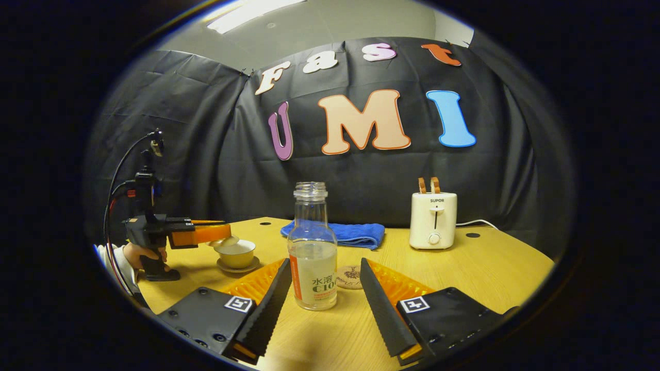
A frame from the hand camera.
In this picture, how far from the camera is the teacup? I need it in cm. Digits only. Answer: 24.7
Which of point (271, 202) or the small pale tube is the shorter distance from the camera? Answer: not in this picture
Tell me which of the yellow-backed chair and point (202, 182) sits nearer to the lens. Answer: not in view
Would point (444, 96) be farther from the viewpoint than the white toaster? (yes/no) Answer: yes
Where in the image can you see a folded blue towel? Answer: (342, 234)
